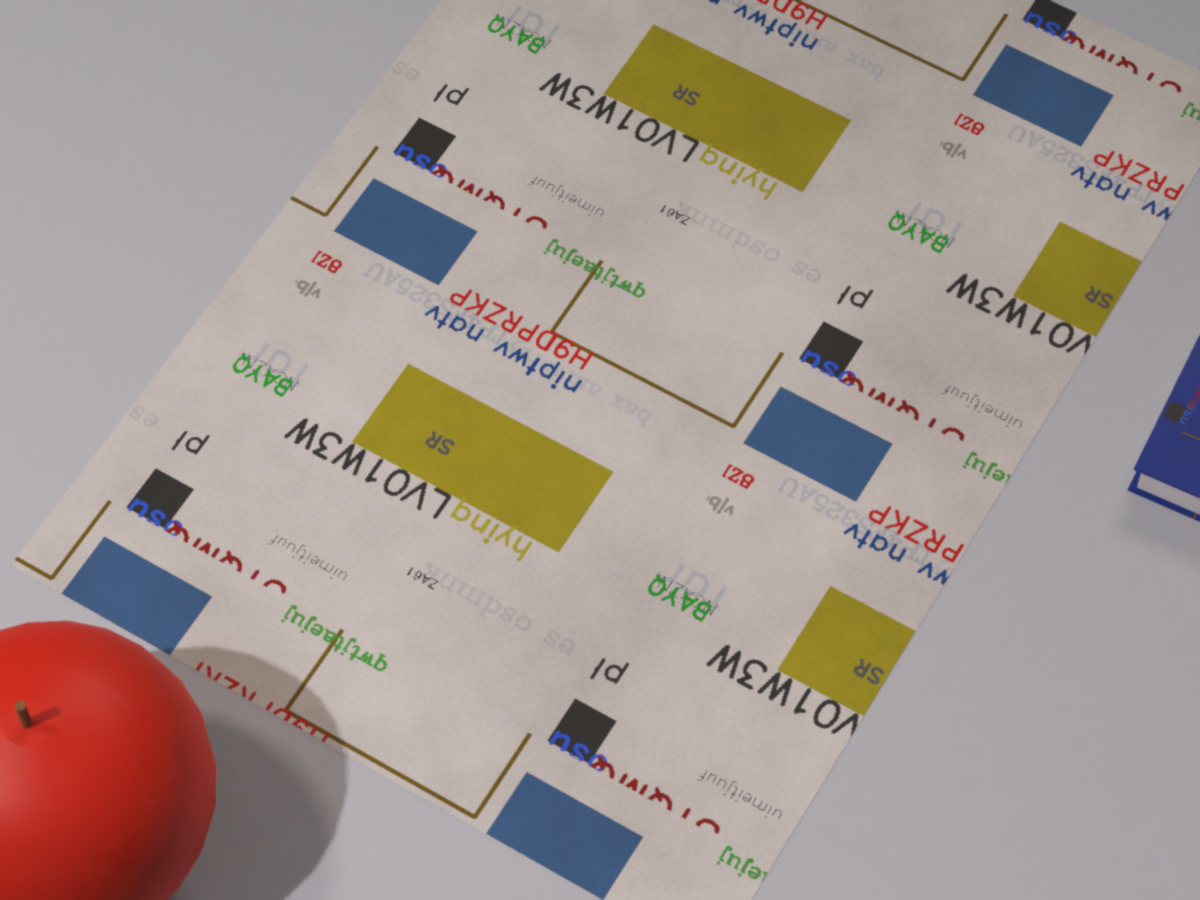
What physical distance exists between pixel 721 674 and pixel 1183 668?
117 millimetres

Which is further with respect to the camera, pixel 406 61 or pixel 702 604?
pixel 406 61

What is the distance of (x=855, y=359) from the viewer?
0.879m

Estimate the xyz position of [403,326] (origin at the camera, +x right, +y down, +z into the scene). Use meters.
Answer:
(-0.053, -0.033, 0.885)

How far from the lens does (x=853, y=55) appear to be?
36.46 inches

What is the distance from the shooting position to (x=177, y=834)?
2.510 ft

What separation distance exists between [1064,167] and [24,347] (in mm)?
288

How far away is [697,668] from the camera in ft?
2.745

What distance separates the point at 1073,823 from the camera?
0.816m

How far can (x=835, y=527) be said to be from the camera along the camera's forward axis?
855mm

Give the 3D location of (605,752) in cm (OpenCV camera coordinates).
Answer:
(0.1, 7.6, 82.6)

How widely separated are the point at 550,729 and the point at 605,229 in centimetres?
14.9

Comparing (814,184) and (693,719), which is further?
(814,184)

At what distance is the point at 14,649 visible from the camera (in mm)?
767

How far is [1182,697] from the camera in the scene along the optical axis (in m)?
0.832

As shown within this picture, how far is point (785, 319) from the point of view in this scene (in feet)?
2.904

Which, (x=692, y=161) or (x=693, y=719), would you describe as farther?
(x=692, y=161)

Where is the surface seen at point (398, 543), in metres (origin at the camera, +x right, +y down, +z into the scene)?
(-0.052, 0.024, 0.854)

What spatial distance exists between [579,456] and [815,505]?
63 millimetres

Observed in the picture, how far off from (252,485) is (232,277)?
0.211 ft

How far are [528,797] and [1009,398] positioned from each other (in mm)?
170
